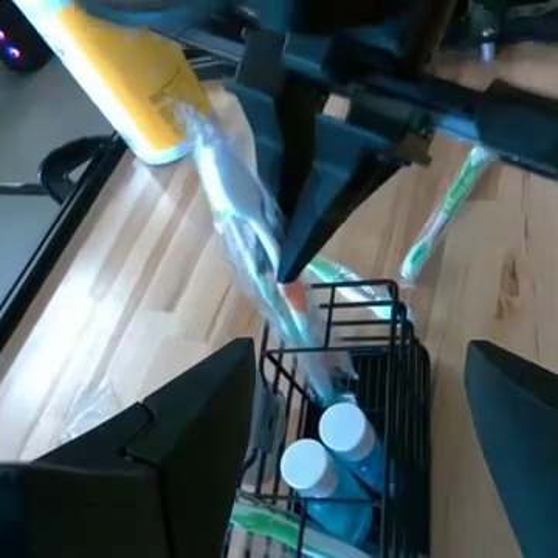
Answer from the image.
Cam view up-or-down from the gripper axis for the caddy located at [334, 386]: down
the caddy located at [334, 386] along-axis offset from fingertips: 0.160 meters
